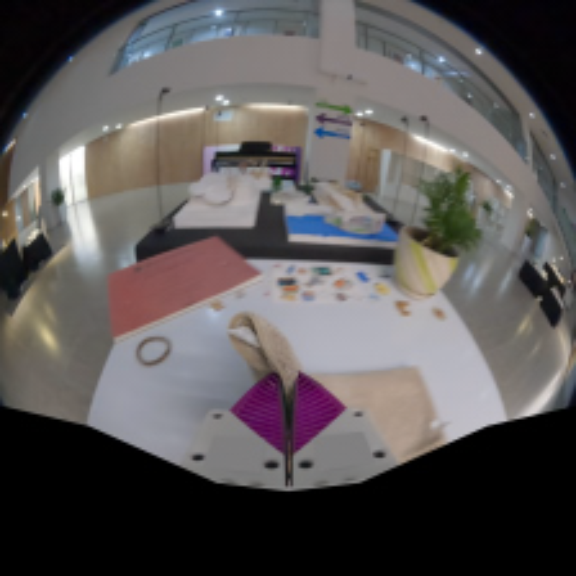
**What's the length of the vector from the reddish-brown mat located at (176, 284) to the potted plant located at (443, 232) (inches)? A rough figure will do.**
25 inches

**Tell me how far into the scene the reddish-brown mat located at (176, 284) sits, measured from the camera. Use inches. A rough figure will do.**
19 inches

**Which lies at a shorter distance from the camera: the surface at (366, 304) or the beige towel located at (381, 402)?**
the beige towel located at (381, 402)

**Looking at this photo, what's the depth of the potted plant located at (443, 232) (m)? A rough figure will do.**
0.42 meters

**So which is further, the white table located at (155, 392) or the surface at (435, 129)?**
the surface at (435, 129)

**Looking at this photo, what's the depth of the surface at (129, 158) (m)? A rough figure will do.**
4.07 meters

